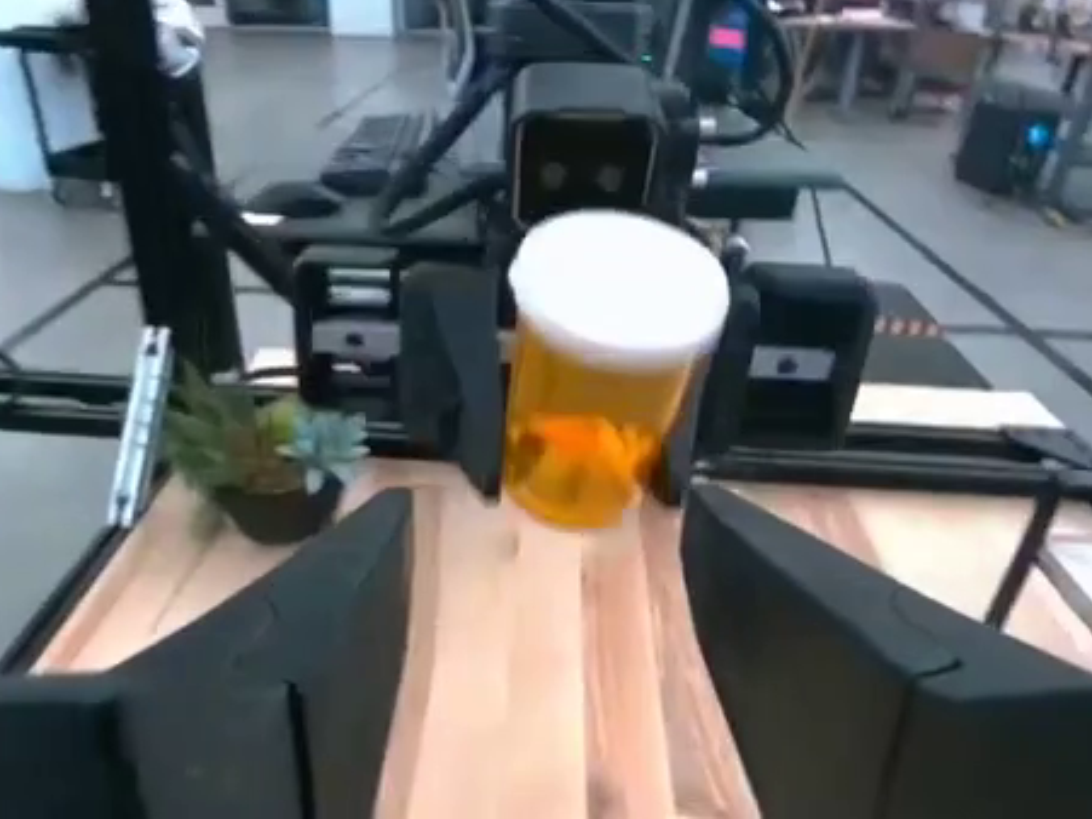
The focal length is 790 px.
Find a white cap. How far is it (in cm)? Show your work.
Location: (621, 287)
Edge pixels: (512, 289), (727, 289)
Size in the image = 727 − 512 = 215 px
True size ≈ 4.6 cm
Distance = focal length × true size ÷ size in the image = 790 × 4.6 ÷ 215 = 16.9 cm
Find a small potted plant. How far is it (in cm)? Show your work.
Location: (265, 456)
Edge pixels: (165, 436), (339, 488)
Size in the image = √((339 − 165)² + (488 − 436)²) = 182 px
True size ≈ 11.8 cm
Distance = focal length × true size ÷ size in the image = 790 × 11.8 ÷ 182 = 51.2 cm
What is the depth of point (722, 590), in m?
0.091
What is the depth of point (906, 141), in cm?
517.3
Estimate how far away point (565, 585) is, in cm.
52.4
